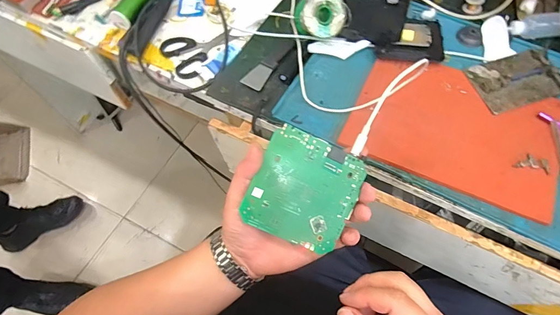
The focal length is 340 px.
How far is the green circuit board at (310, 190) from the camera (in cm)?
32.6
